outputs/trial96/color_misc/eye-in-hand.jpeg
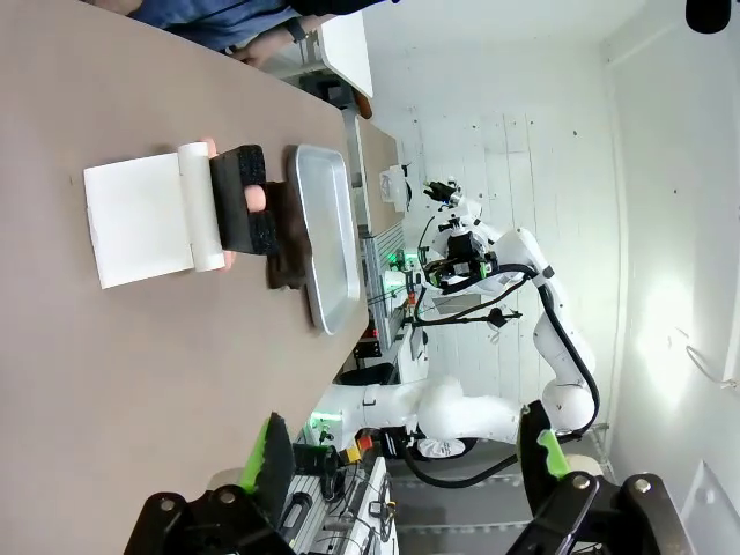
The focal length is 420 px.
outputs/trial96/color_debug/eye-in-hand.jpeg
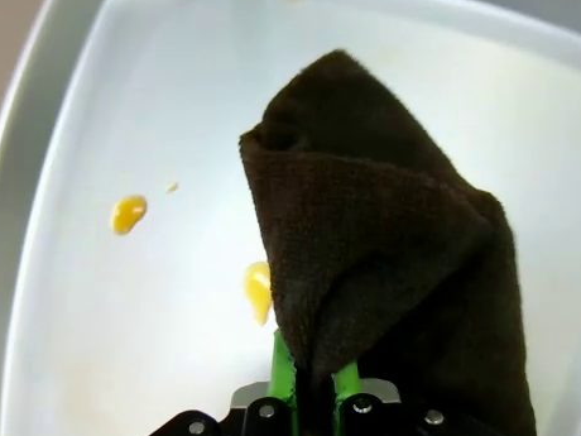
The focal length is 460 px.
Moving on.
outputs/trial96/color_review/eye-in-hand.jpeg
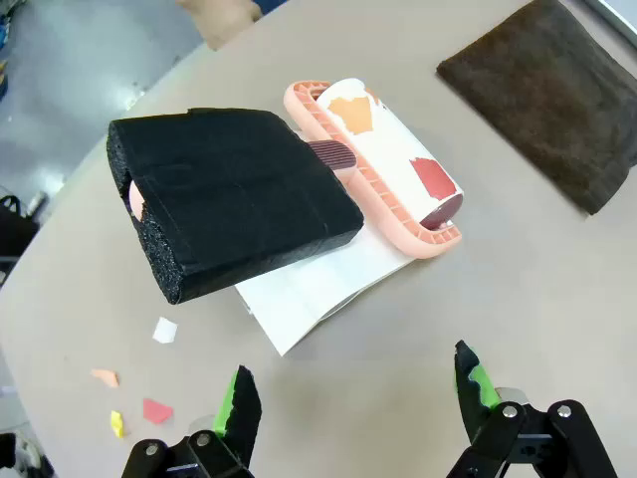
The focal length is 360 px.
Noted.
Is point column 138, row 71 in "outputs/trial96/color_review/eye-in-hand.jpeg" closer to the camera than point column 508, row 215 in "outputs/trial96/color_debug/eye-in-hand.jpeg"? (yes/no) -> No
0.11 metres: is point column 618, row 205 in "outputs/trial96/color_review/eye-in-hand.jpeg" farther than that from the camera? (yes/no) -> Yes
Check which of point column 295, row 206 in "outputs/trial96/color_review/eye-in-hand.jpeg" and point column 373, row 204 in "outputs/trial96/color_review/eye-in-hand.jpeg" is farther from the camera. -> Point column 373, row 204 in "outputs/trial96/color_review/eye-in-hand.jpeg"
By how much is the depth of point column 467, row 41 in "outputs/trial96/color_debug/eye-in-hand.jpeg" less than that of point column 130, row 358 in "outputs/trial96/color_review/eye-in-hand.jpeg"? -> 0.10 metres
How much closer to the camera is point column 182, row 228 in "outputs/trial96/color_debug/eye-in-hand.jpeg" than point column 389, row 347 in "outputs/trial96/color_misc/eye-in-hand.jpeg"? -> 2.08 metres
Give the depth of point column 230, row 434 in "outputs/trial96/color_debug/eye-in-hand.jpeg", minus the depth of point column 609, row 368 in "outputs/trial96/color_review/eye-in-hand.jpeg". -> -0.10 metres
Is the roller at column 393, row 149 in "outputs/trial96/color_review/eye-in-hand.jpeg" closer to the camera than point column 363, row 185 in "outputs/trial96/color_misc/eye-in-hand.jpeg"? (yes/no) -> Yes
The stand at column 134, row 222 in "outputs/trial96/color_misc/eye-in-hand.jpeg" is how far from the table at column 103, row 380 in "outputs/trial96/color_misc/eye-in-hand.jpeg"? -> 0.14 metres
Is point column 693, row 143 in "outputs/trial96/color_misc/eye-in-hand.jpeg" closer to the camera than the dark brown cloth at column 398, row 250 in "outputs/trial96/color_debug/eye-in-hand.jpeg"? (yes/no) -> No
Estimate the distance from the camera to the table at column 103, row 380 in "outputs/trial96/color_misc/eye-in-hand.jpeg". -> 0.29 metres
